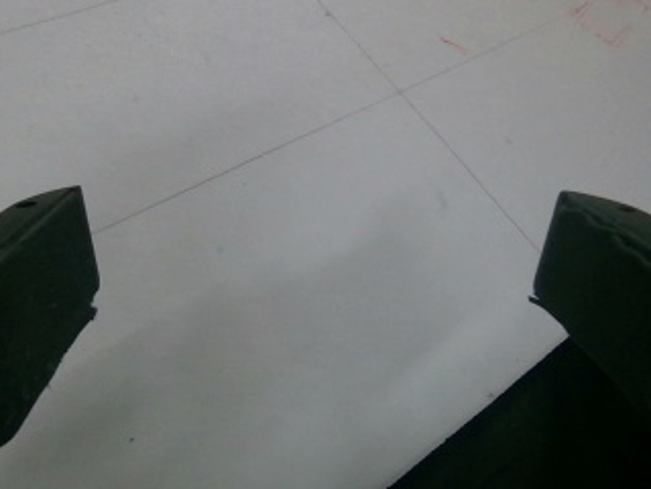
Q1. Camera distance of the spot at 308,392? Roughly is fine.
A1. Relative to the camera, the spot at 308,392 sits at a depth of 13 cm.

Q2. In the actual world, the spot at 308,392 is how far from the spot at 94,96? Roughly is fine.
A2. Going straight from the spot at 308,392 to the spot at 94,96 covers 13 cm.

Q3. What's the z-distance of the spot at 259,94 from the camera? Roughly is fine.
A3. Measured from the camera, the spot at 259,94 is 17 cm away.

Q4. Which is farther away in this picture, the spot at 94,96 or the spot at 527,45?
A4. Of the spot at 94,96 and the spot at 527,45, the one sitting further away is the spot at 527,45.

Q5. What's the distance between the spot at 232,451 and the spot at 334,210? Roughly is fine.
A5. The real-world distance between the spot at 232,451 and the spot at 334,210 is approximately 8 cm.

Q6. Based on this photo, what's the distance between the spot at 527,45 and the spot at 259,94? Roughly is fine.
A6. A straight line from the spot at 527,45 to the spot at 259,94 would be 13 cm long.

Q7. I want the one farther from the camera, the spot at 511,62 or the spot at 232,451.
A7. In terms of distance to the camera, between the spot at 511,62 and the spot at 232,451 the larger belongs to the spot at 511,62.

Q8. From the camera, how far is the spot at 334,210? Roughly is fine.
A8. In this image, the depth of the spot at 334,210 is roughly 15 cm.

